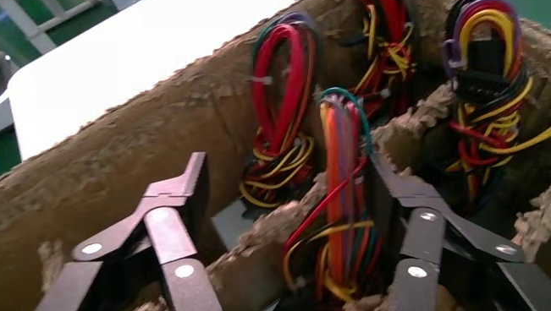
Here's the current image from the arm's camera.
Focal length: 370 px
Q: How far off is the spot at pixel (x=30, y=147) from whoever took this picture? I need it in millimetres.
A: 660
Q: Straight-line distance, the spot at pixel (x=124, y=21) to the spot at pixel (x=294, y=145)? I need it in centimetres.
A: 73.5
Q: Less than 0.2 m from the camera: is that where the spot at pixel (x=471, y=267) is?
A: yep
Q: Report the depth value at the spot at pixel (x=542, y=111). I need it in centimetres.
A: 18.5
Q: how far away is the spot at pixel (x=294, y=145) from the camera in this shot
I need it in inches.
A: 9.3
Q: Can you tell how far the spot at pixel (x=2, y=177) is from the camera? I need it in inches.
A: 8.2
